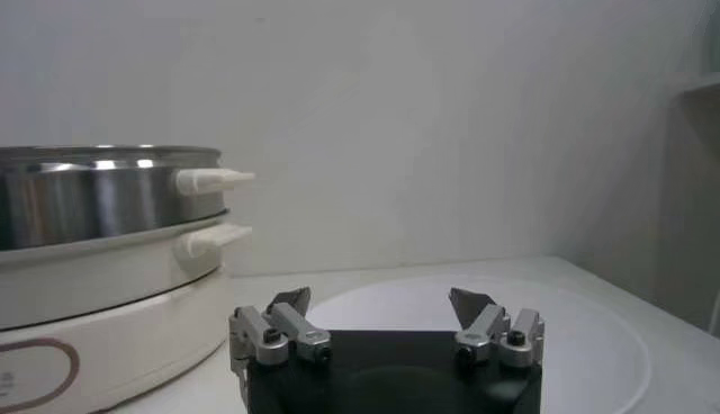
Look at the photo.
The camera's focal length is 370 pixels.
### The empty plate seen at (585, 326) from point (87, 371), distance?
427 millimetres.

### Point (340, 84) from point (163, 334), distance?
478 millimetres.

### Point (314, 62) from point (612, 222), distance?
593 millimetres.

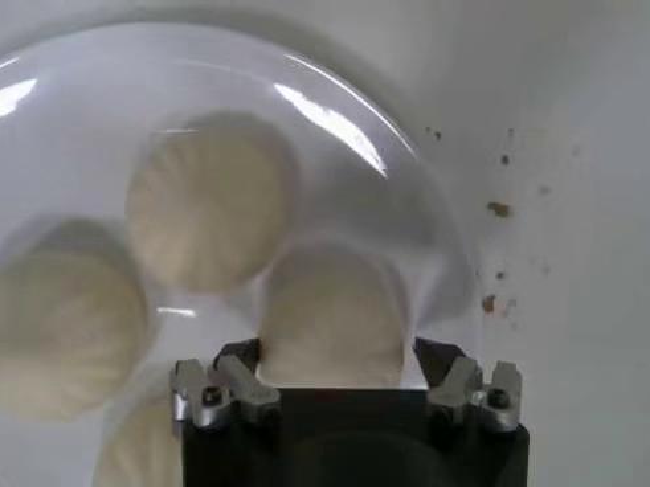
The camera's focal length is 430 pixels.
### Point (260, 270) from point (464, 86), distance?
158 millimetres.

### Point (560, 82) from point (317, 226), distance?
169 millimetres.

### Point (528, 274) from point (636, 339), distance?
87 millimetres.

